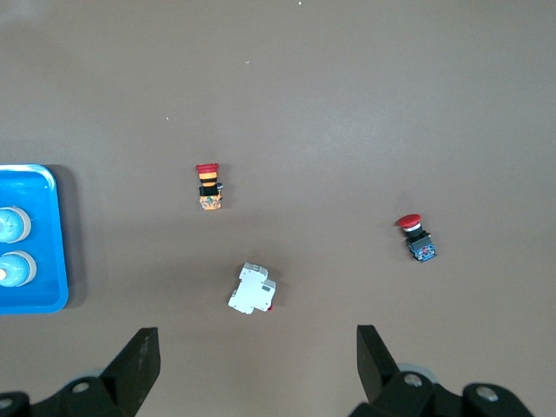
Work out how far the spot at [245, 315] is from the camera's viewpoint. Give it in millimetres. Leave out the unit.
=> 619
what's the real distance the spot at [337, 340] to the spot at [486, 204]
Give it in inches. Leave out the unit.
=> 14.1
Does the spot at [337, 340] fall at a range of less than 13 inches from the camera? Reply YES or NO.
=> NO
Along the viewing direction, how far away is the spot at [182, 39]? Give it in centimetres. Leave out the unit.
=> 56.0
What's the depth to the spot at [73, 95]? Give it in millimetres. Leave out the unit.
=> 576
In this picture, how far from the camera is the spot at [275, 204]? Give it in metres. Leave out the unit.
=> 0.591
